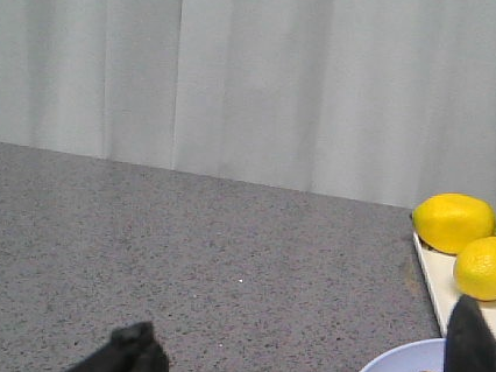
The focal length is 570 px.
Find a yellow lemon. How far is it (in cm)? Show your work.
Position in the image: (451, 218)
Edges: (420, 237), (485, 203)
Size in pixels = √((485 − 420)² + (237 − 203)²) = 73 px
Real size ≈ 7.6 cm
Distance = focal length × real size / size in pixels = 570 × 7.6 / 73 = 59.3 cm
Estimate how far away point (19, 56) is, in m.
0.71
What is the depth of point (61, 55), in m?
0.70
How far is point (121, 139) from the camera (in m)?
0.74
